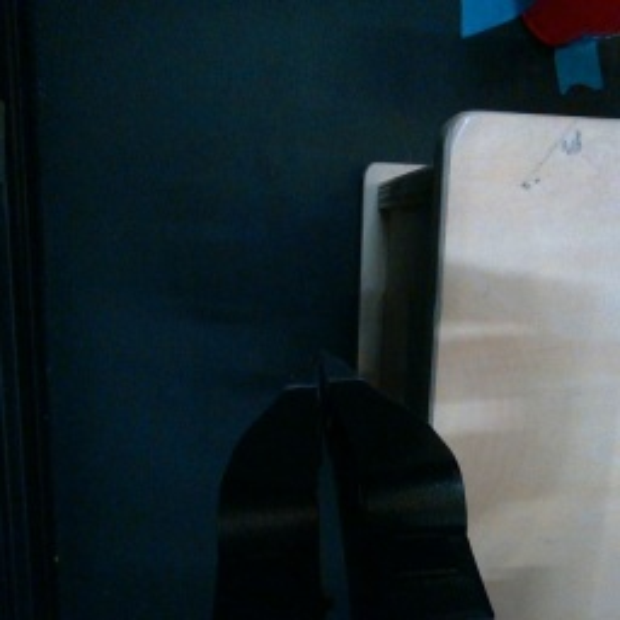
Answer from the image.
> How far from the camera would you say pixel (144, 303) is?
about 28.4cm
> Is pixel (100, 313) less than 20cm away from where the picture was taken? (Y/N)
N
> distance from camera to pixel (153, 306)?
about 28.5cm
